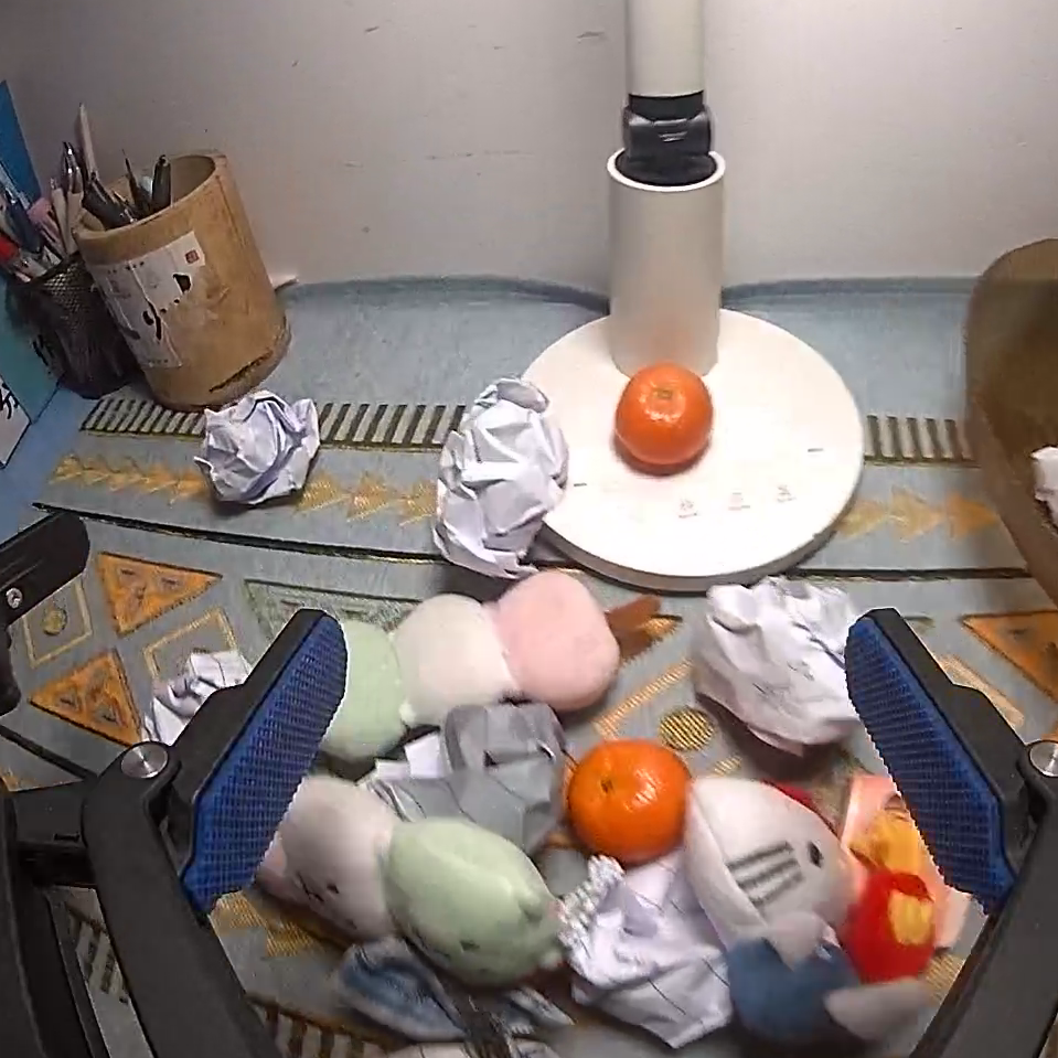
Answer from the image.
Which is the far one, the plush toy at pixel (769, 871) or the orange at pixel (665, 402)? the orange
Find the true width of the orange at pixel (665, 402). 3.8 cm
